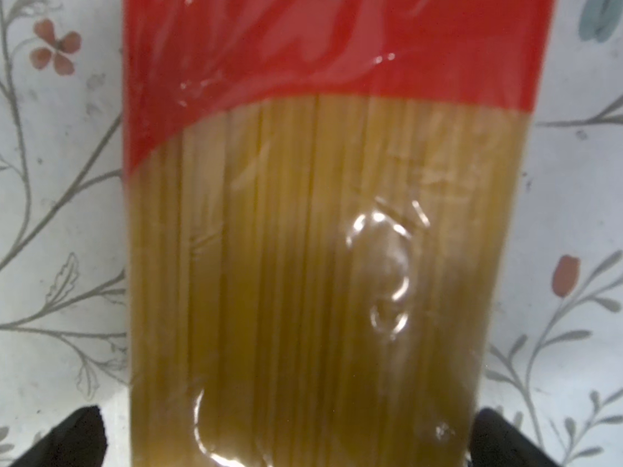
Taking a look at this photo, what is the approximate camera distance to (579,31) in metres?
0.09

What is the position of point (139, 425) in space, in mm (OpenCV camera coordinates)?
(-36, 37, 77)

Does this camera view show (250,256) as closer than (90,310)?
Yes

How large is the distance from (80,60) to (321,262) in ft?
0.24

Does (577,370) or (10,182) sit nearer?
(10,182)

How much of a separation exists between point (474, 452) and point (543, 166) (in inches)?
2.79

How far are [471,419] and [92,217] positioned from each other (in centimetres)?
10.1

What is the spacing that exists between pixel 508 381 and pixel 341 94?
0.10m

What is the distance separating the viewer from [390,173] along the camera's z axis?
0.223ft

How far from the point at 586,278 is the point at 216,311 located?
0.10 meters

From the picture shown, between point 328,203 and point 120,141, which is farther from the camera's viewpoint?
point 120,141

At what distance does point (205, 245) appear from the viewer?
0.225ft

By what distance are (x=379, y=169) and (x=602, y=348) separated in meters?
0.10

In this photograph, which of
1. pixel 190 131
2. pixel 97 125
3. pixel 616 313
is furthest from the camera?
pixel 616 313

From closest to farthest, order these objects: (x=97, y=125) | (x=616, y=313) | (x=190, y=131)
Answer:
(x=190, y=131) → (x=97, y=125) → (x=616, y=313)

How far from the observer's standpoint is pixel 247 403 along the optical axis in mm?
75

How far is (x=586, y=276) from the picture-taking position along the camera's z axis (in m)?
0.11

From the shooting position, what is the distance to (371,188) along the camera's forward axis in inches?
2.68

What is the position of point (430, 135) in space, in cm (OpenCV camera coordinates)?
(2.1, -1.7, 6.7)

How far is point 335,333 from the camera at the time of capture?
0.07 m

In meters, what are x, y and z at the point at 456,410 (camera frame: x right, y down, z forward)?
(0.030, 0.035, 0.082)

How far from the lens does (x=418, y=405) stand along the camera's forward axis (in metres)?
0.08

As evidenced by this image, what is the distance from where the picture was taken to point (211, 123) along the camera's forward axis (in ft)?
0.21
